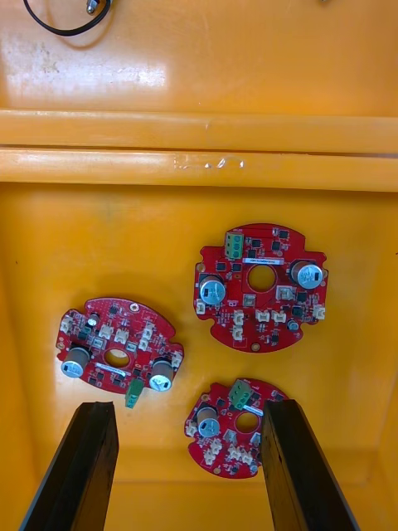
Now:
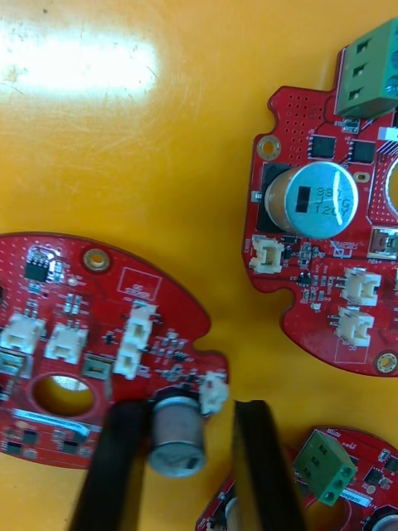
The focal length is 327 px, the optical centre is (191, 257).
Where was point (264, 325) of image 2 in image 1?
[208, 332]
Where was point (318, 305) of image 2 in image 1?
[224, 324]
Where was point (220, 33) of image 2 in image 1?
[181, 228]
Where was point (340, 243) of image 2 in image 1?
[231, 301]
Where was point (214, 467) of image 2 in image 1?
[192, 397]
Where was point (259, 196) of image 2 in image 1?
[198, 285]
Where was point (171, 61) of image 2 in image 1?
[164, 238]
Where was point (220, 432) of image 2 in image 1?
[193, 380]
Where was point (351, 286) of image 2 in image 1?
[235, 317]
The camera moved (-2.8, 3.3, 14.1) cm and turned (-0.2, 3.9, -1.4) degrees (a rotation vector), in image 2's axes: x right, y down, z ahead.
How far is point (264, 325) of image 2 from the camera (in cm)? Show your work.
In image 1: (208, 332)
Lens distortion: small
Without the rotation = (208, 332) rotated by (0.2, -3.9, 1.4) degrees = (184, 331)
Parallax in x = 184 - 264 = -80 px
Pixels from centre = 184 - 191 = -7 px
Depth = (focal length * move right - pixels from centre * move ahead) / parallax = (327 * (-2.8) - (-7) * 14.1) / (-80) = (-915.6 - (-98.7)) / (-80) = -816.9 / (-80) = 10.2 cm
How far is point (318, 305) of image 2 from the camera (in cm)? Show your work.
In image 1: (224, 324)
Lens distortion: small
Without the rotation = (224, 324) rotated by (0.2, -3.9, 1.4) degrees = (200, 323)
Parallax in x = 200 - 318 = -118 px
Pixels from centre = 200 - 191 = 9 px
Depth = (focal length * move right - pixels from centre * move ahead) / parallax = (327 * (-2.8) - 9 * 14.1) / (-118) = (-915.6 - 126.9) / (-118) = -1042.5 / (-118) = 8.8 cm
